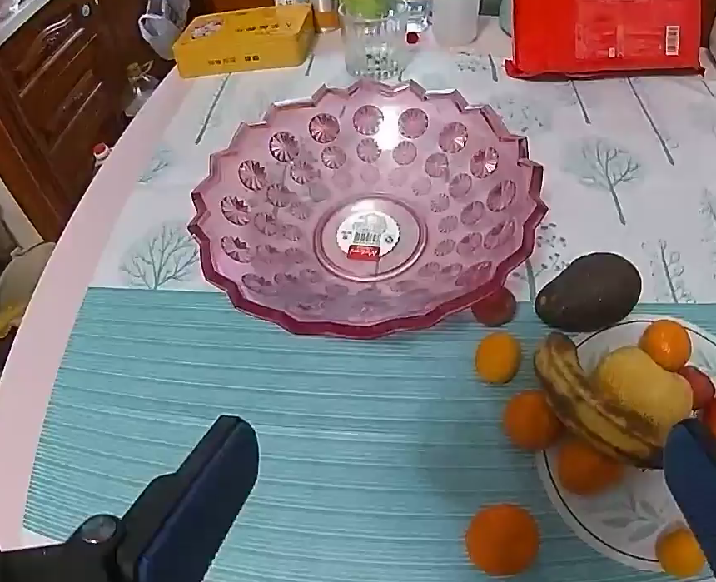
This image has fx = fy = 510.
- Roughly how far is the surface at <514, 183> from the surface at <464, 524> in the actual scene? Tell me briefly.
- I'd say 26.2 centimeters.
- What's the z-distance of the surface at <246, 216> from the camera? Tell me briefly.
- It's roughly 42.5 centimeters from the lens.
- Out of the surface at <521, 34> and the surface at <514, 183>, which one is the farther away? Tell me briefly.
- I'd go with the surface at <521, 34>.
